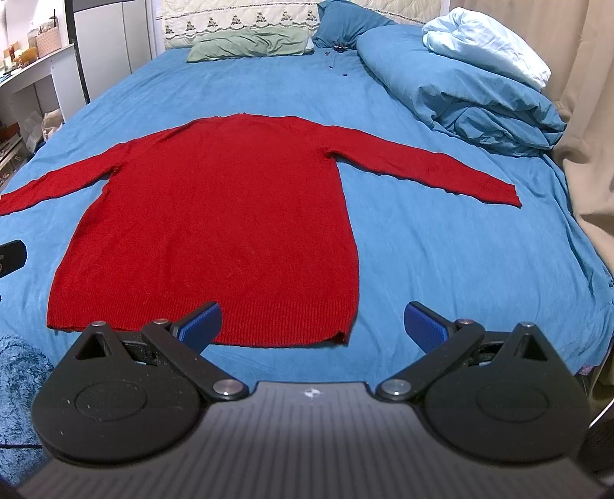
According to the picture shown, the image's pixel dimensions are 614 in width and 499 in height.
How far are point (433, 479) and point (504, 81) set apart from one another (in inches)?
31.95

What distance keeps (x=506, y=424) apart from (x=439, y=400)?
0.017 meters

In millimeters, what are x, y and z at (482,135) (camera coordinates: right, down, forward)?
(438, -290, 599)

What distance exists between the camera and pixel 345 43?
1290 millimetres

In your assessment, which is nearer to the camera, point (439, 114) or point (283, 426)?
point (283, 426)

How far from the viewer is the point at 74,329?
10.04 inches

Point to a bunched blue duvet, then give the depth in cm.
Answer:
[461, 92], 56.6 cm

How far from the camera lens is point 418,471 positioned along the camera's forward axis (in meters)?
0.036

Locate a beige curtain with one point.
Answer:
(587, 115)

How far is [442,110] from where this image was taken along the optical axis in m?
0.612

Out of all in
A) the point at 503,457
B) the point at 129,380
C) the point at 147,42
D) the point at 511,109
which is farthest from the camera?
the point at 147,42

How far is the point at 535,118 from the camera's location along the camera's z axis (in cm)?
54.3

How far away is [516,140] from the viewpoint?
578mm

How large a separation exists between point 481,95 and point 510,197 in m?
0.298

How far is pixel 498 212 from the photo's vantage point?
1.451 feet

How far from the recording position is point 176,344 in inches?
3.00

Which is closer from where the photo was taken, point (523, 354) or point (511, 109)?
point (523, 354)

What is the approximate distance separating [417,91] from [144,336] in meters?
0.773

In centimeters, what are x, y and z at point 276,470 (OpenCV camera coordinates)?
(-0.6, 3.8, 3.8)

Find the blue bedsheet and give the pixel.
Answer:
[441,245]
